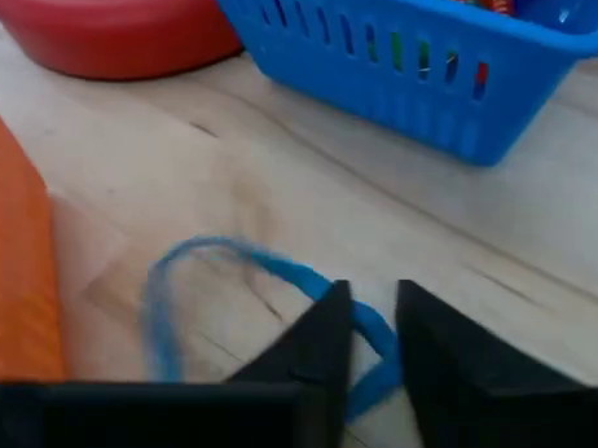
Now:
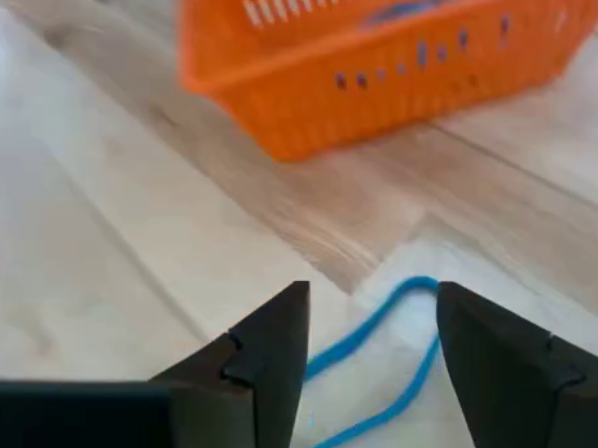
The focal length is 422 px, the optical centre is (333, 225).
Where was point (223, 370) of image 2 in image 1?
on the gripper
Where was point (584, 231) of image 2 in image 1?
out of view
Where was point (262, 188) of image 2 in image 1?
out of view
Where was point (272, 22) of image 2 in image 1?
out of view
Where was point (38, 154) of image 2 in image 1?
out of view
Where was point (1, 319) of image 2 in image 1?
out of view
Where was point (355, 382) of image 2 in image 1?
out of view
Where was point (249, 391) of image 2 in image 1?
on the gripper
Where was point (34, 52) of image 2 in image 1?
out of view
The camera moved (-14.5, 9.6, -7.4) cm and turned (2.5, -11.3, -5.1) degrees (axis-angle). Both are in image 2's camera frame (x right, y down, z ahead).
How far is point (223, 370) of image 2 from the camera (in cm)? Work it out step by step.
Match in image 1: it moves with the camera, so can't triangulate
Depth ≈ 6.2 cm
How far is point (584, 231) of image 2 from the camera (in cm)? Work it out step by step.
Match in image 1: out of view, so can't triangulate
Depth ≈ 14.2 cm
